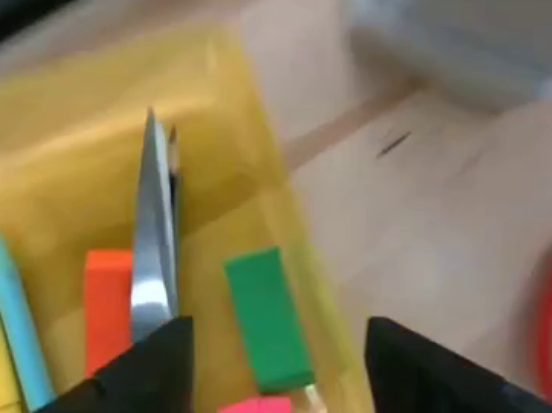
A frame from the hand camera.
Q: Looking across the image horizontally, which side of the blade @ <156, 288> are the gripper fingers on? Answer in JSON.
A: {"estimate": "right"}
Q: Which direction, right or left, gets the green block @ <264, 316> over to the orange block @ <107, 307>? Answer in JSON.
A: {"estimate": "left"}
Q: Relative position in the image: is the blade @ <156, 288> right or left of the teal marker @ <19, 320>? Answer in JSON.
A: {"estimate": "right"}
